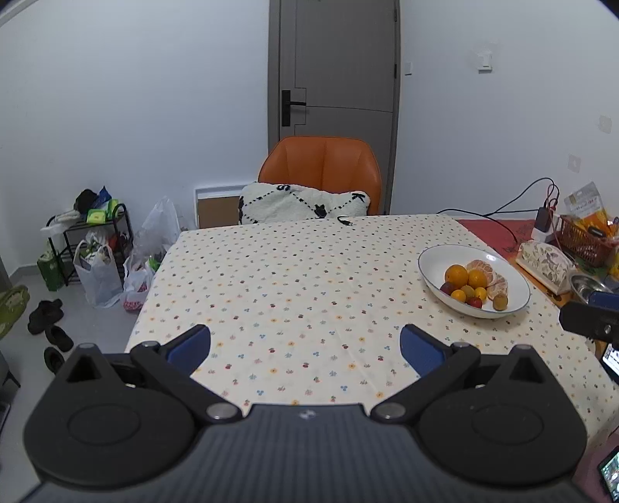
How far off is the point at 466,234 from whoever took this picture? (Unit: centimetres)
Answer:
About 64.7 centimetres
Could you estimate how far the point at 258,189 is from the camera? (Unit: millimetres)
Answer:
About 1036 millimetres
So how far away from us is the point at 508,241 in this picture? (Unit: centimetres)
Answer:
About 62.5 centimetres
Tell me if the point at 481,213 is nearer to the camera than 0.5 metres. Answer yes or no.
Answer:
No
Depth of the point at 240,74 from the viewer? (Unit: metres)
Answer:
About 1.473 metres
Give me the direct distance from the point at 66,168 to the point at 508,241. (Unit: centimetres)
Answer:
About 244.1 centimetres
